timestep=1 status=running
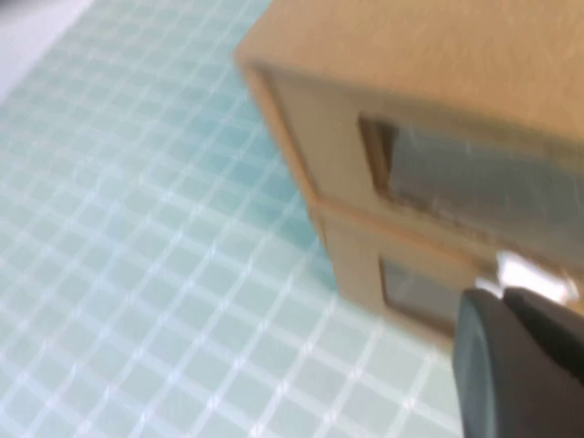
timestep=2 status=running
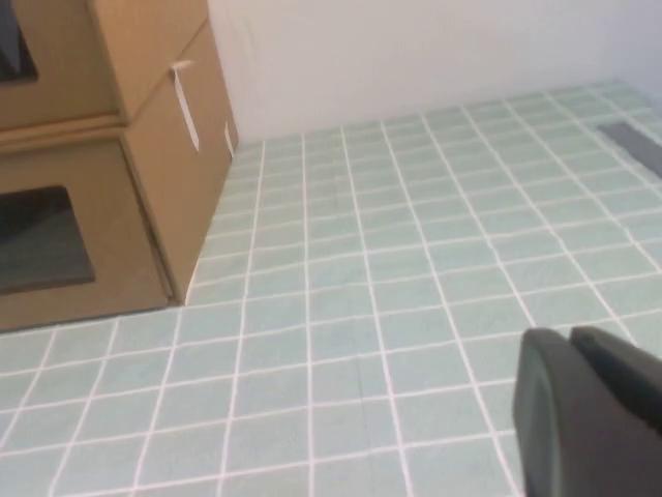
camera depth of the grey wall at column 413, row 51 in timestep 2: 73.4 centimeters
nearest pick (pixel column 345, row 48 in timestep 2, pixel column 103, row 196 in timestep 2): Pixel column 103, row 196 in timestep 2
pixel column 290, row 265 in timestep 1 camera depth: 53.4 centimeters
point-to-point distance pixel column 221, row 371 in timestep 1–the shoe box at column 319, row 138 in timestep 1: 28.7 centimeters
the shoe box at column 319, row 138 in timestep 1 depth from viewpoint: 28.4 centimeters
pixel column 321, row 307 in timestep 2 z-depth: 45.7 centimeters
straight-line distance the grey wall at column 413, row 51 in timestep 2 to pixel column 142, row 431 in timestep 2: 54.0 centimeters
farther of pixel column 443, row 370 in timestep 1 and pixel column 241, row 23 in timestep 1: Pixel column 241, row 23 in timestep 1
